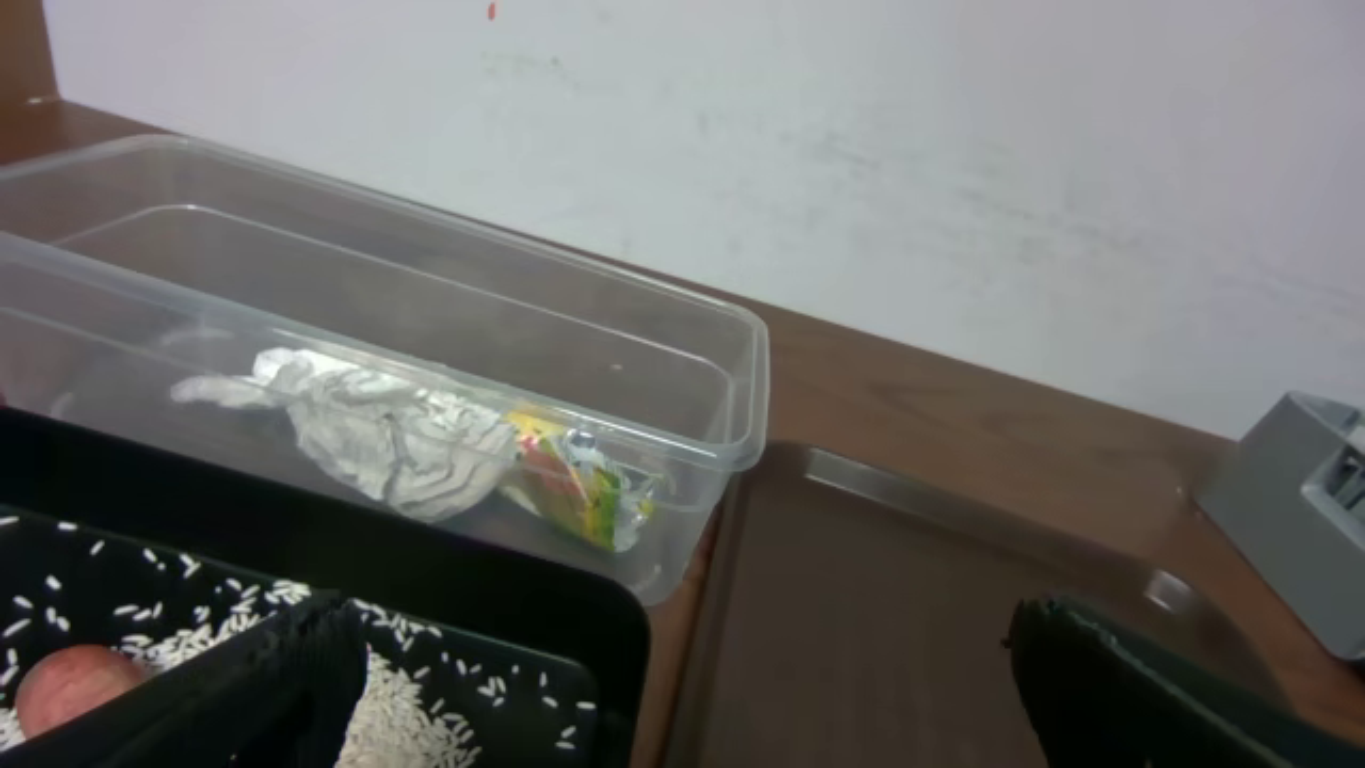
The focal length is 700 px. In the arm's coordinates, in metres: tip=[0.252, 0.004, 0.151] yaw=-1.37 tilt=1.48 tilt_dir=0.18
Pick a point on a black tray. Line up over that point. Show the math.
Black tray: at (527, 615)
Spot straight below the gripper: below the image
Gap right in the image: about -0.020 m
Gap up in the image: about 0.115 m
Image right, in the arm's axes = (cos(yaw), sin(yaw)) = (cos(-1.37), sin(-1.37)) = (0.199, -0.980)
Image up, in the arm's axes = (-sin(yaw), cos(yaw)) = (0.980, 0.199)
Move = gap right * image right + gap up * image up = -0.020 * (0.199, -0.980) + 0.115 * (0.980, 0.199) = (0.109, 0.042) m
Goal = tip + move = (0.252, 0.004) + (0.109, 0.042) = (0.361, 0.046) m
Length of the move = sqrt(0.109^2 + 0.042^2) = 0.117 m
Lined up to begin with (within 0.02 m)? 0.117 >= 0.02, so no
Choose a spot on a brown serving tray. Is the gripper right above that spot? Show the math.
Brown serving tray: at (875, 572)
Spot straight below the gripper: below the image
Gap right in the image: about 0.150 m
Gap up in the image: about 0.196 m
Image right, in the arm's axes = (cos(yaw), sin(yaw)) = (cos(-1.37), sin(-1.37)) = (0.199, -0.980)
Image up, in the arm's axes = (-sin(yaw), cos(yaw)) = (0.980, 0.199)
Move = gap right * image right + gap up * image up = 0.150 * (0.199, -0.980) + 0.196 * (0.980, 0.199) = (0.222, -0.108) m
Goal = tip + move = (0.252, 0.004) + (0.222, -0.108) = (0.474, -0.104) m
Length of the move = sqrt(0.222^2 + (-0.108)^2) = 0.247 m
Lined up (within 0.02 m)? 0.247 >= 0.02, so no
